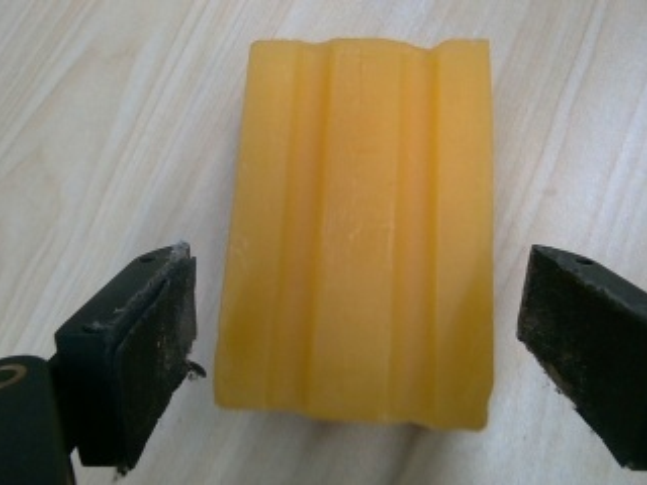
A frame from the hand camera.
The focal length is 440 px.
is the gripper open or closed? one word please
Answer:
open
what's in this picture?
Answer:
a yellow-orange, waxy-looking block with lengthwise grooves sits on a pale wood-grain surface between two dark gripper fingers.
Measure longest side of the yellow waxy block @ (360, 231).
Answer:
I make the yellow waxy block @ (360, 231) about 4.1 inches.
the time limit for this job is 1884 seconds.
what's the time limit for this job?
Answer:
1884 seconds
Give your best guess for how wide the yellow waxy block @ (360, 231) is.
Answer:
Something like 2.7 inches.
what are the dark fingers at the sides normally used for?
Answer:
gripping and holding things
